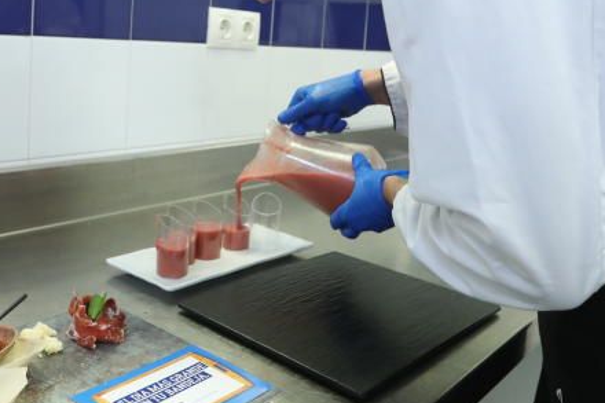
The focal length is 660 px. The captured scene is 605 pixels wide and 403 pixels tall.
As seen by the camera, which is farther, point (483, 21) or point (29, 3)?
point (29, 3)

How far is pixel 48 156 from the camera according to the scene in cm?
117

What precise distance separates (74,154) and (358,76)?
56 centimetres

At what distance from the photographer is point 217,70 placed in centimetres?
147

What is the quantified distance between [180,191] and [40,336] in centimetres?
69

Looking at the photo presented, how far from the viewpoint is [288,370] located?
811 millimetres

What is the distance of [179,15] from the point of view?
4.43 feet

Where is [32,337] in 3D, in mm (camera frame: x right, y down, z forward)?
(-309, 153, 749)

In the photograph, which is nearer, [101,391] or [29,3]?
[101,391]

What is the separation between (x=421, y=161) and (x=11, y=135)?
801mm

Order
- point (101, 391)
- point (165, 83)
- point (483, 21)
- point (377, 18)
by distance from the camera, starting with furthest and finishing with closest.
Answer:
1. point (377, 18)
2. point (165, 83)
3. point (101, 391)
4. point (483, 21)

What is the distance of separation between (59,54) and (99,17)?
113 mm

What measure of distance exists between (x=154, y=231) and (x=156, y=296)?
0.29 meters

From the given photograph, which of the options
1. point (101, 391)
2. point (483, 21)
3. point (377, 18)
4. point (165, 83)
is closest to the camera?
point (483, 21)

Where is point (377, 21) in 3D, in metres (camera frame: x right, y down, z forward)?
(0.23, -0.57, 2.05)

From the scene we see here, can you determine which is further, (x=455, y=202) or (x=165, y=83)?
(x=165, y=83)

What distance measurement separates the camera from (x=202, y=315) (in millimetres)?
904

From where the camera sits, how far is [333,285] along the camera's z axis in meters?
1.08

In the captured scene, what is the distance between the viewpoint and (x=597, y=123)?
56cm

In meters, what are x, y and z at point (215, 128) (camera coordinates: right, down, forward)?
(-0.20, -0.17, 1.50)

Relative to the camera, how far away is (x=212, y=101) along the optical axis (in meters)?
1.48

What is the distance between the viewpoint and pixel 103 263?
107cm

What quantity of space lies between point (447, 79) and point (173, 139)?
957mm
